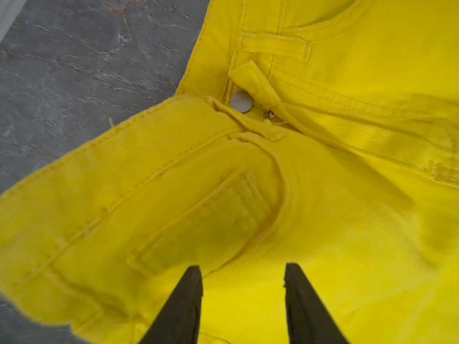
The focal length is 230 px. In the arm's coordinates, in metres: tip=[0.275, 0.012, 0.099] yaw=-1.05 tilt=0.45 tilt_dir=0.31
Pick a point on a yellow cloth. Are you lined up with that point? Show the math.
Yellow cloth: at (392, 142)
Where the gripper would land: (225, 214)
Gap right in the image ≈ 0.102 m
Gap up in the image ≈ 0.055 m
Image right, in the arm's axes = (cos(yaw), sin(yaw)) = (cos(-1.05), sin(-1.05)) = (0.498, -0.867)
Image up, in the arm's axes = (-sin(yaw), cos(yaw)) = (0.867, 0.498)
Move = gap right × image right + gap up × image up = 0.102 × (0.498, -0.867) + 0.055 × (0.867, 0.498) = (0.098, -0.061) m
Goal = tip + move = (0.275, 0.012) + (0.098, -0.061) = (0.373, -0.049) m
Length of the move = √(0.098² + (-0.061)²) = 0.115 m
Lined up (within 0.02 m)? 0.115 ≥ 0.02, so no
